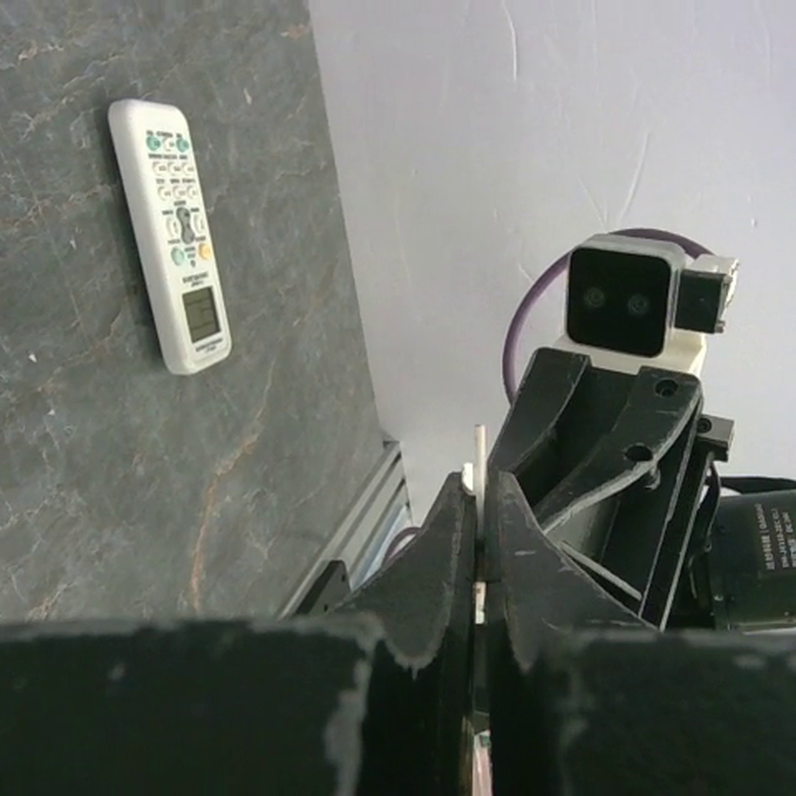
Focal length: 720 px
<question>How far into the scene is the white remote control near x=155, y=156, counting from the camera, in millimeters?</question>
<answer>Depth: 339 mm.</answer>
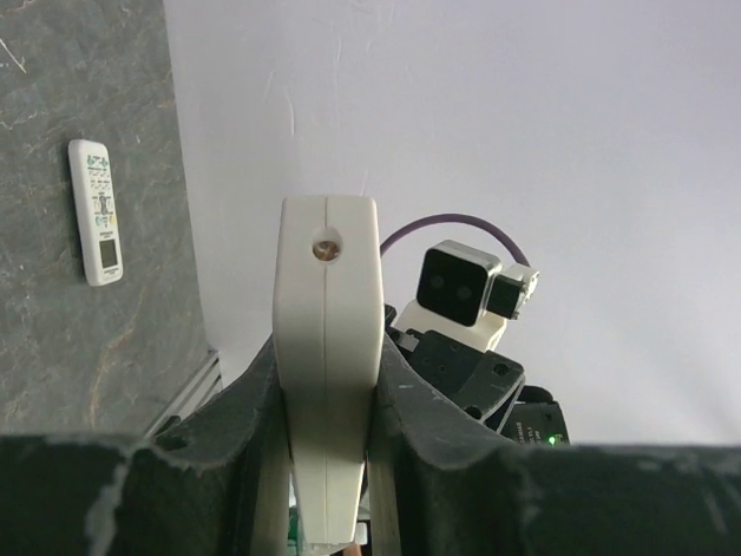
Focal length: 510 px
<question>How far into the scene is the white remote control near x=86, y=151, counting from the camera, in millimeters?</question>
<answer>Depth: 453 mm.</answer>
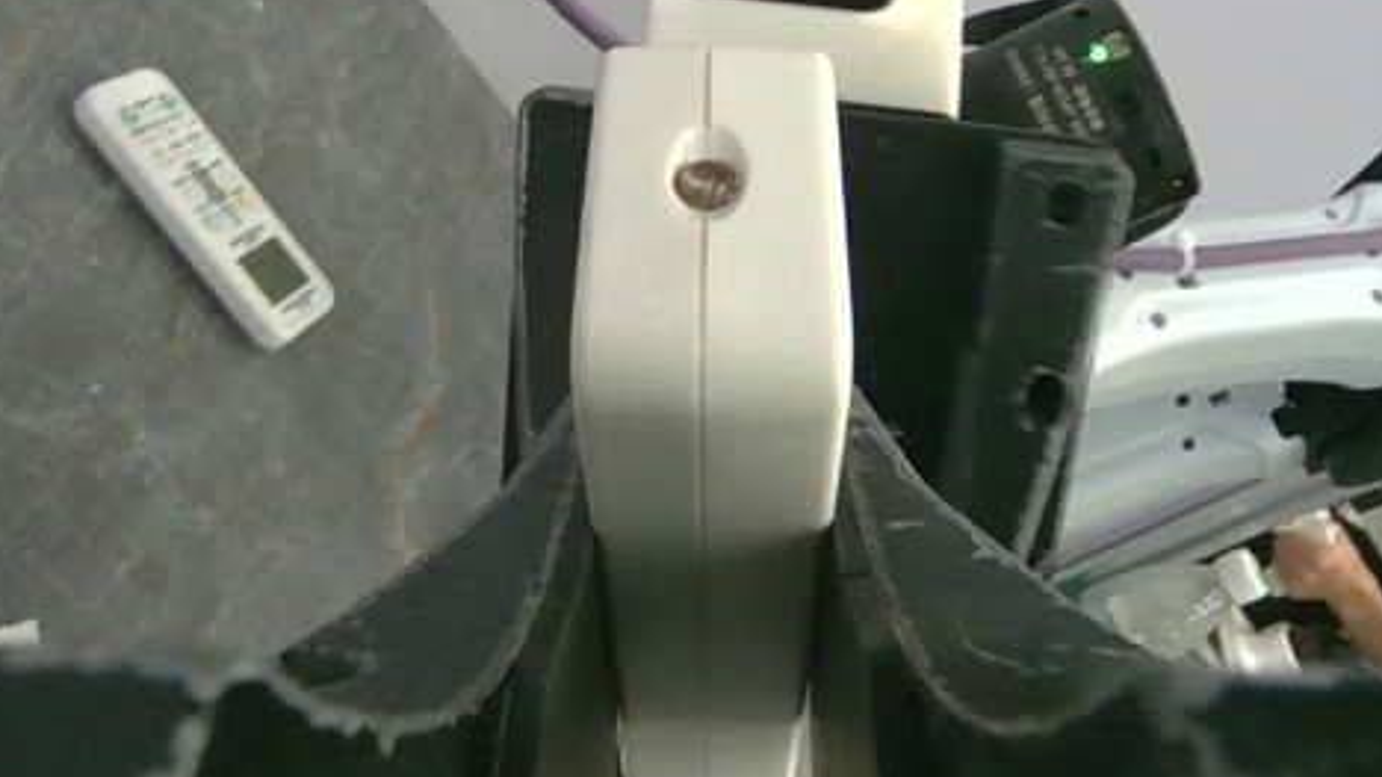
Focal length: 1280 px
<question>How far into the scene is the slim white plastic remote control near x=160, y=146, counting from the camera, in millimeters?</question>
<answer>Depth: 533 mm.</answer>
